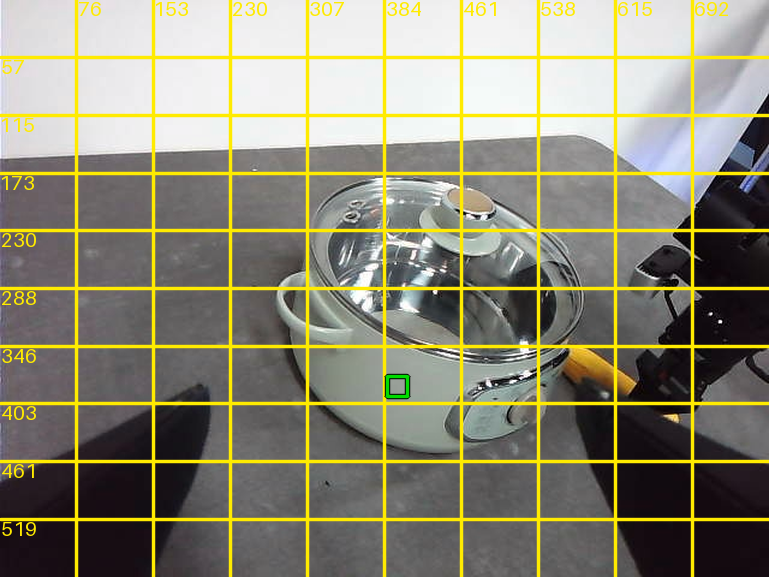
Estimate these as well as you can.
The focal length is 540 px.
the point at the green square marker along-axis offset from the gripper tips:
9.3 inches
